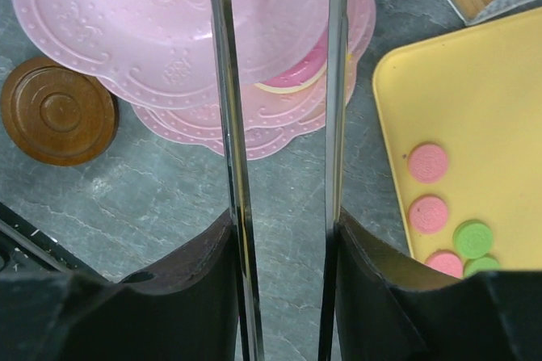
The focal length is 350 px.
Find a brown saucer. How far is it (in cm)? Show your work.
Position in the image: (57, 106)
Opposite edges: (1, 92), (113, 138)
Size in pixels = sqrt((113 - 1)^2 + (138 - 92)^2) = 121 px
Real size ≈ 11.2 cm
Distance = focal length * real size / size in pixels = 350 * 11.2 / 121 = 32.4 cm
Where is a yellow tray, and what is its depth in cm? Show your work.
Position in the image: (479, 88)
Opposite edges: (471, 27), (495, 256)
Size in pixels = sqrt((495 - 471)^2 + (256 - 27)^2) = 230 px
Real size ≈ 26.4 cm
Distance = focal length * real size / size in pixels = 350 * 26.4 / 230 = 40.2 cm
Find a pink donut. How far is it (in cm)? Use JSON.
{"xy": [300, 76], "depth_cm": 22.9}
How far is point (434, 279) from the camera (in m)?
0.071
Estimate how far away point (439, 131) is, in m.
0.380
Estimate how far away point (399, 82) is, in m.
0.367
